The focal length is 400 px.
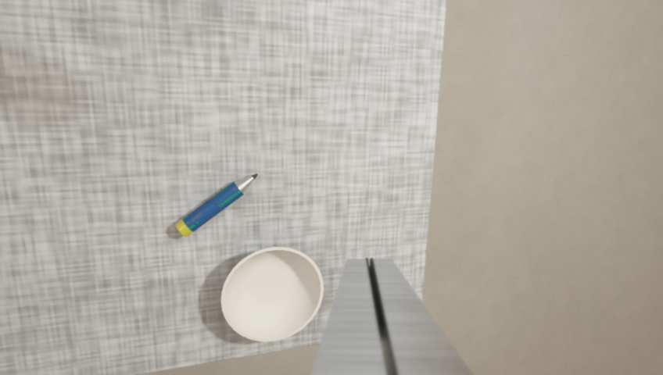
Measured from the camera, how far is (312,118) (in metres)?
0.397

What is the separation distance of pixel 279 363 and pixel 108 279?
0.916 metres

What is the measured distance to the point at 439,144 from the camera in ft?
3.857

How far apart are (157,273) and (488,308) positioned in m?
1.267

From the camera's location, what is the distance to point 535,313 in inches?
57.20

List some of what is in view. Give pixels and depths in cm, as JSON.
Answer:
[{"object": "bowl", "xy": [272, 294], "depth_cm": 42.2}, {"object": "marker", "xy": [213, 205], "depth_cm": 37.1}]

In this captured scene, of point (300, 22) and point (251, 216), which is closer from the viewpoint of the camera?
point (300, 22)

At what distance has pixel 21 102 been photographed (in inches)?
12.68

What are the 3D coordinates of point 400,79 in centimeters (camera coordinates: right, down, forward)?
(7.3, -11.4, 41.6)

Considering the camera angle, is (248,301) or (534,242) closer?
(248,301)

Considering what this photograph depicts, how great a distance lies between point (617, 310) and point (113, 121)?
1.904 metres

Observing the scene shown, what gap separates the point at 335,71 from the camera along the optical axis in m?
0.394

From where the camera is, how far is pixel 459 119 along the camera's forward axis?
1.177m

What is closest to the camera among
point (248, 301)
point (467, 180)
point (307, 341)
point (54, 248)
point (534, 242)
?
point (54, 248)

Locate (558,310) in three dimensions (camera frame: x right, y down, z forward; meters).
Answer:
(0.850, 0.461, 1.487)

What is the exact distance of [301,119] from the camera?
1.293 feet

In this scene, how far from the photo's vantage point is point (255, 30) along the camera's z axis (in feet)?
1.192

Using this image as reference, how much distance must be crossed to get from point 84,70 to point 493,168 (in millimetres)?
1170
